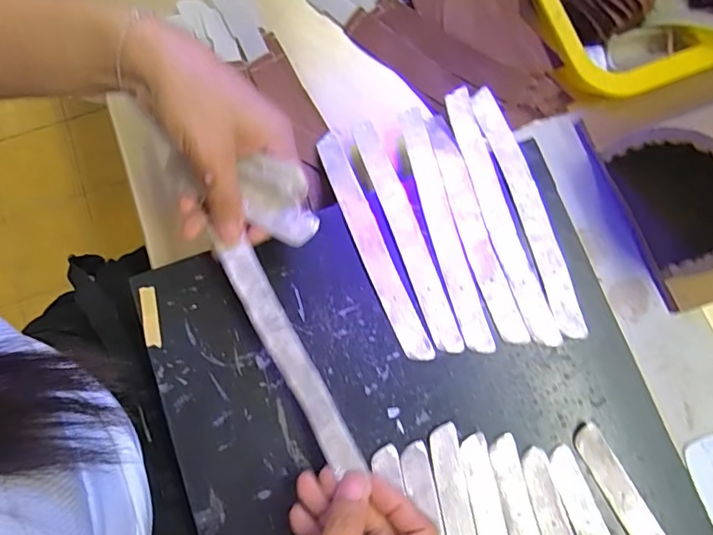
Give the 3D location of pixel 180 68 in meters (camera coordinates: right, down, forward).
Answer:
(-0.091, -0.104, 0.263)

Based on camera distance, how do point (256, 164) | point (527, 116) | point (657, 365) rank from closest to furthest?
point (256, 164) → point (657, 365) → point (527, 116)

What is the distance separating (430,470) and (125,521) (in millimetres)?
191

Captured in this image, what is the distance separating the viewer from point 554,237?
1.143 ft

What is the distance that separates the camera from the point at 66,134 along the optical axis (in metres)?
1.21

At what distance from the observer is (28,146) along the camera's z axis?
119.7 centimetres

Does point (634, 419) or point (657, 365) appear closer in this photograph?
point (634, 419)

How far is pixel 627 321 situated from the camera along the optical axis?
378 millimetres

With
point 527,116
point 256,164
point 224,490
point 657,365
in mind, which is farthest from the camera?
point 527,116

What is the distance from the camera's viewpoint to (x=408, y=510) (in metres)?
0.27

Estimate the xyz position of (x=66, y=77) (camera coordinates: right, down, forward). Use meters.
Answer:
(-0.164, -0.107, 0.285)

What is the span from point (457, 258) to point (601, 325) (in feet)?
0.35

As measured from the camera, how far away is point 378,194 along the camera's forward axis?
1.172 ft

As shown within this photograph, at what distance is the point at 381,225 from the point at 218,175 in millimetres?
120

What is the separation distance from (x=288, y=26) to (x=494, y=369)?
1.109 ft

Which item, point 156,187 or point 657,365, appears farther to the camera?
point 156,187

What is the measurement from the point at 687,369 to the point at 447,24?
0.32 m

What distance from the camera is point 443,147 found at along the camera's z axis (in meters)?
0.37

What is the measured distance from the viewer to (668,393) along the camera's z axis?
0.37 metres

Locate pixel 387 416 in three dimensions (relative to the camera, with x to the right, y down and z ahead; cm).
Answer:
(2.0, 9.7, 33.0)

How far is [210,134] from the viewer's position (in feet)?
0.90

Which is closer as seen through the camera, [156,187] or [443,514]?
[443,514]

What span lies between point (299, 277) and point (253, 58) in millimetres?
204
